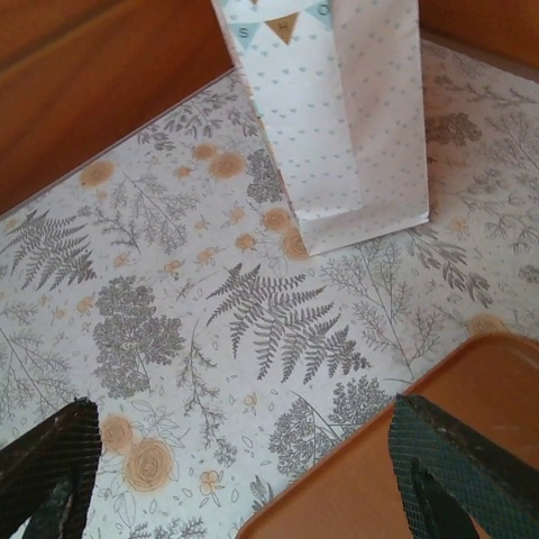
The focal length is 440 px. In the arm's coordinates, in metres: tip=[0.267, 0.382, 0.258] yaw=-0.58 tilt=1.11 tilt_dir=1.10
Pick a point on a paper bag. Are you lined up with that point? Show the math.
Paper bag: pixel (330, 70)
Spot straight below the gripper: (327, 532)
Gap right in the picture ≈ 0.043 m
Gap up in the picture ≈ 0.211 m
Picture right, in the arm's axes = (cos(yaw), sin(yaw)) = (cos(-0.58), sin(-0.58)) = (0.836, -0.548)
Picture up, in the arm's axes = (-sin(yaw), cos(yaw)) = (0.548, 0.836)
Move = gap right * picture right + gap up * picture up = 0.043 * (0.836, -0.548) + 0.211 * (0.548, 0.836) = (0.152, 0.153) m
New position = tip + move = (0.267, 0.382) + (0.152, 0.153) = (0.419, 0.535) m
Distance to move = sqrt(0.152^2 + 0.153^2) = 0.216 m
Lined up (within 0.02 m)? 0.216 >= 0.02, so no
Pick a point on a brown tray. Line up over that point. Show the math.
Brown tray: pixel (505, 384)
Spot straight below the gripper: (327, 532)
Gap right in the picture ≈ 0.139 m
Gap up in the picture ≈ 0.087 m
Picture right, in the arm's axes = (cos(yaw), sin(yaw)) = (cos(-0.58), sin(-0.58)) = (0.836, -0.548)
Picture up, in the arm's axes = (-sin(yaw), cos(yaw)) = (0.548, 0.836)
Move = gap right * picture right + gap up * picture up = 0.139 * (0.836, -0.548) + 0.087 * (0.548, 0.836) = (0.164, -0.003) m
New position = tip + move = (0.267, 0.382) + (0.164, -0.003) = (0.431, 0.379) m
Distance to move = sqrt(0.164^2 + (-0.003)^2) = 0.164 m
Lined up to begin with (within 0.02 m)? 0.164 >= 0.02, so no
